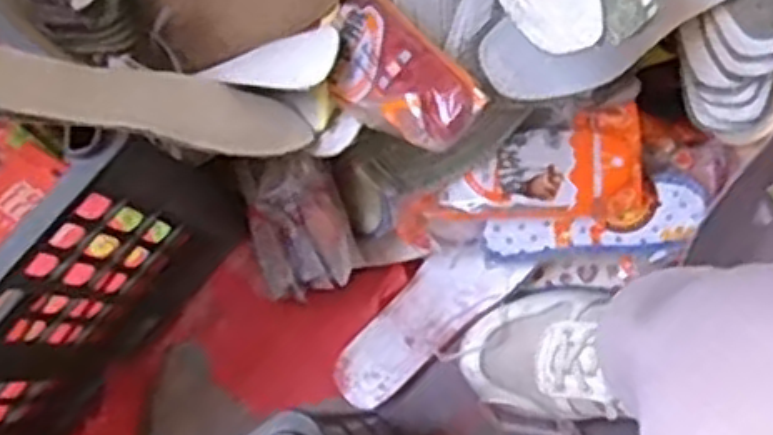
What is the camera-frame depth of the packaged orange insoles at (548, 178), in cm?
71.2
